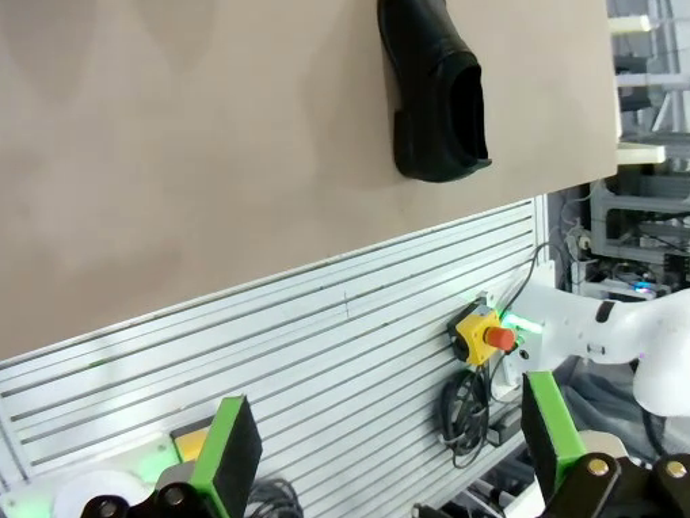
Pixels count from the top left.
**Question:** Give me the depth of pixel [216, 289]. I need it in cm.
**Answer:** Approx. 43.1 centimeters.

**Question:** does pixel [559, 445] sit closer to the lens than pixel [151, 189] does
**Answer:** Yes.

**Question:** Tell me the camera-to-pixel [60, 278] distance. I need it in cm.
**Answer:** Approx. 34.8 centimeters.

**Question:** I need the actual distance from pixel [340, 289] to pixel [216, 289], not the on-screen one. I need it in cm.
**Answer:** Approx. 28.1 centimeters.

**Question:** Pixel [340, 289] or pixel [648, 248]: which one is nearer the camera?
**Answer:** Pixel [340, 289].

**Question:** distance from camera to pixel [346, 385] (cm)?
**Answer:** Approx. 72.2 centimeters.

